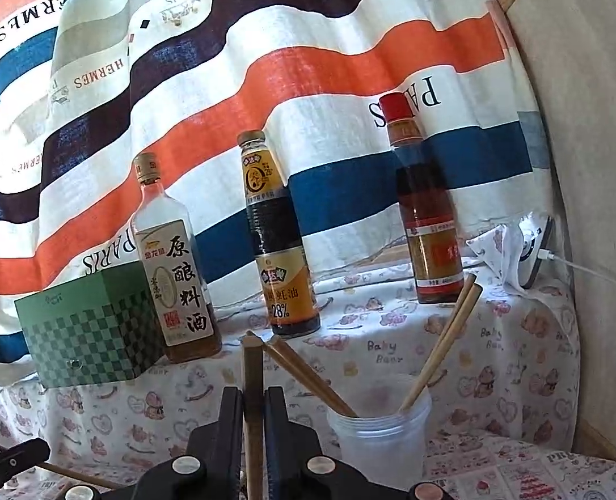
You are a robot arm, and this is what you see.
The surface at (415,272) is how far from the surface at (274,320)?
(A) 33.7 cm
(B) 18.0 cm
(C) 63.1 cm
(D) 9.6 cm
B
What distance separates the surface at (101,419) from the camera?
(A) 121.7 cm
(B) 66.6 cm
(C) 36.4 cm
C
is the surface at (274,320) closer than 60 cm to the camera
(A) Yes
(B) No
A
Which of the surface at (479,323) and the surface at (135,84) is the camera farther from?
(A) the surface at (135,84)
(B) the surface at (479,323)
A
